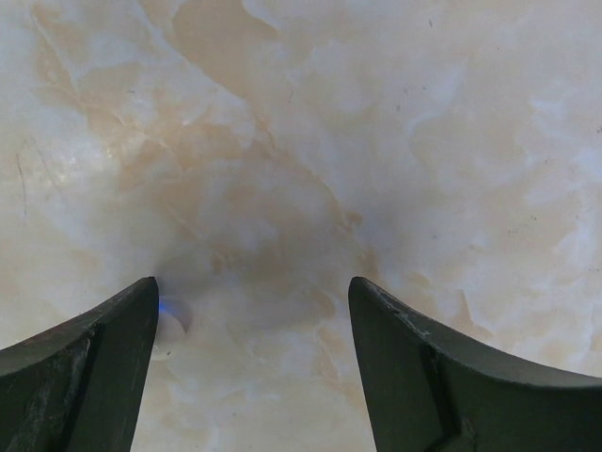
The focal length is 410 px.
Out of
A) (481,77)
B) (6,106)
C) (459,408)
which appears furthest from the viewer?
(481,77)

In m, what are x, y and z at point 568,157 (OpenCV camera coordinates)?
(0.101, -0.026, 0.163)

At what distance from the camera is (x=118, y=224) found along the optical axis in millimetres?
139

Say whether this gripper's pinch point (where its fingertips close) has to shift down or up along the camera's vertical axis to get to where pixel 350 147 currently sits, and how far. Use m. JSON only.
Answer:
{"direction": "up", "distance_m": 0.049}

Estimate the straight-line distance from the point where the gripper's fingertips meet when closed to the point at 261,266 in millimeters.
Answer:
9

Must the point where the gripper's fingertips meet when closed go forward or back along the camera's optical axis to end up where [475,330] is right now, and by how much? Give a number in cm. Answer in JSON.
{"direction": "forward", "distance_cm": 3.0}

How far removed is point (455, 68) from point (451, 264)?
0.240ft

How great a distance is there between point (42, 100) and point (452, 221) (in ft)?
0.50

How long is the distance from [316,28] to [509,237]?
0.359 feet

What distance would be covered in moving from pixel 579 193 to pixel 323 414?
13.8 cm

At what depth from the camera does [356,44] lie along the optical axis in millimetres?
138

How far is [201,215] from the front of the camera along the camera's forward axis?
0.14 metres

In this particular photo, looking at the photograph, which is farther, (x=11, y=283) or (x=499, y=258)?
(x=499, y=258)

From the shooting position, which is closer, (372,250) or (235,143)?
(235,143)

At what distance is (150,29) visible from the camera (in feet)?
0.41

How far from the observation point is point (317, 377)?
0.17 meters

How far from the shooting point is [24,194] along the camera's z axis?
5.13 inches

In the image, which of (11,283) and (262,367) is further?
(262,367)

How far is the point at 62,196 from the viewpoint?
133 millimetres

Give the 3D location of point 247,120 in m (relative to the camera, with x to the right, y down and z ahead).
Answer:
(-0.018, -0.036, 0.138)

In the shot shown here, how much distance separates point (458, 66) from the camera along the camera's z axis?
5.75 inches

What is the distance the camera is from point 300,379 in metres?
0.17

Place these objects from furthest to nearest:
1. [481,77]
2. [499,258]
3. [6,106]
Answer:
[499,258]
[481,77]
[6,106]

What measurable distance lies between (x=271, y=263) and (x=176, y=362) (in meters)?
0.06

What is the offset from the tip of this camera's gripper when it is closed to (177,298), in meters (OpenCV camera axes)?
(-0.029, 0.006, 0.003)

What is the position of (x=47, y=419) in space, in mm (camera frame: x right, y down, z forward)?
(-44, 34, 66)

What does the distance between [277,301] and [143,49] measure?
0.10 meters
